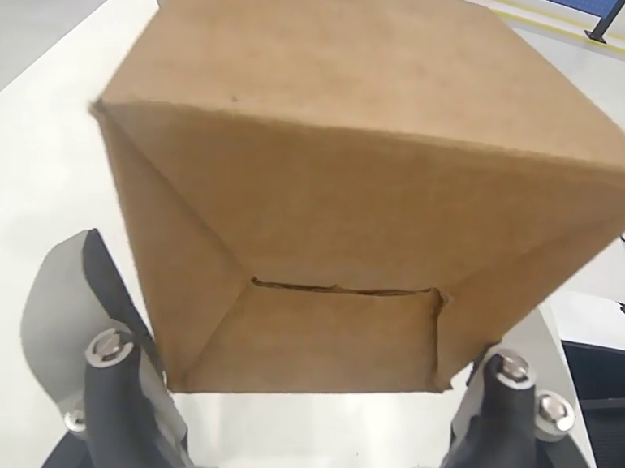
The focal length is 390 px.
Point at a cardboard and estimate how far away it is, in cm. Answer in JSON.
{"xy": [355, 179], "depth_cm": 5.6}
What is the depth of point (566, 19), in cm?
272.6
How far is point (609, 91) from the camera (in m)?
2.22
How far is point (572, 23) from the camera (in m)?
2.74
